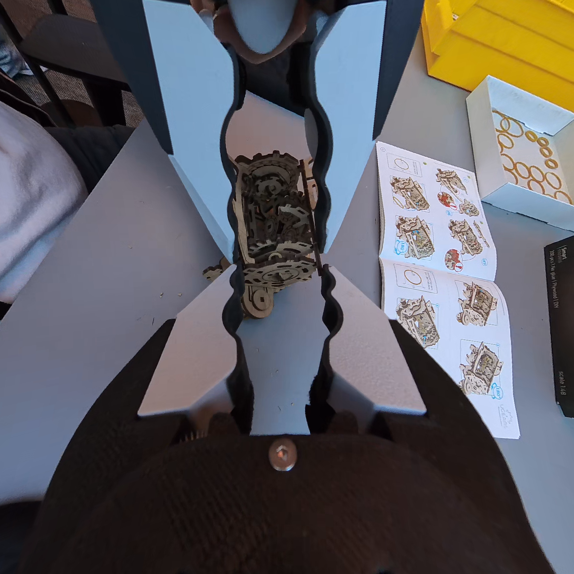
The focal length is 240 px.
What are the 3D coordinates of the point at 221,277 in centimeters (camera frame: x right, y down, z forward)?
(-3.2, -0.4, 11.7)

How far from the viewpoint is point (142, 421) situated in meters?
0.060

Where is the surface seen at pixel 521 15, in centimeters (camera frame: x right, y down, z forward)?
(27.3, -31.5, 28.0)

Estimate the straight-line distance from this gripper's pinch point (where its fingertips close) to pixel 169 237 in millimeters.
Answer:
107

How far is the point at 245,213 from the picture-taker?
0.163 m

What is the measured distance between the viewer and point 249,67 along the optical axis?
24.9 cm

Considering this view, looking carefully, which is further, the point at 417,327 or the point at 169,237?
the point at 417,327

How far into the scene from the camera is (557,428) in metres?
0.233

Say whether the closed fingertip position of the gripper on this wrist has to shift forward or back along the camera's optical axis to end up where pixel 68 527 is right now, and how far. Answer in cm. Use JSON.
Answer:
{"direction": "back", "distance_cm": 10.9}

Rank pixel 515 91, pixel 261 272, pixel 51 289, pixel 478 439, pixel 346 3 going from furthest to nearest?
pixel 515 91 > pixel 51 289 > pixel 261 272 > pixel 346 3 > pixel 478 439

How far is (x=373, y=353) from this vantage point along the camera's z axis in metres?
0.078

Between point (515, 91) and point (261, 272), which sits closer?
point (261, 272)

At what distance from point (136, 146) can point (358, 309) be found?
23.9cm

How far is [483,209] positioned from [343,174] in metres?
0.291

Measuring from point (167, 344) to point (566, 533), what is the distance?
0.358 metres

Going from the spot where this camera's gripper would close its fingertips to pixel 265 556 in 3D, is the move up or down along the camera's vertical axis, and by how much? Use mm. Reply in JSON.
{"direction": "down", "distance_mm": 56}

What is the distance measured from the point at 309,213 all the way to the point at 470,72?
1.318 ft

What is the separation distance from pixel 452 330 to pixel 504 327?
0.206 ft

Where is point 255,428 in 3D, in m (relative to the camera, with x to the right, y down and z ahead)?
(-0.023, 0.102, 0.172)

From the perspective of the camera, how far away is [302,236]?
158mm

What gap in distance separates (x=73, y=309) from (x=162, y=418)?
0.158m

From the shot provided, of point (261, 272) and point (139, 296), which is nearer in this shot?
point (261, 272)

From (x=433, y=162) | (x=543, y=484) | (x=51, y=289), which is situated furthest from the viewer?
(x=433, y=162)

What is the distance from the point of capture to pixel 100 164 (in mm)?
311

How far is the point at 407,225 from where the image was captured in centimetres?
24.9

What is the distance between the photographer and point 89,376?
15.8 centimetres

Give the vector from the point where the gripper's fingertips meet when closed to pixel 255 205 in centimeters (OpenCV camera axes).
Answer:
(-2.1, -4.4, 1.6)
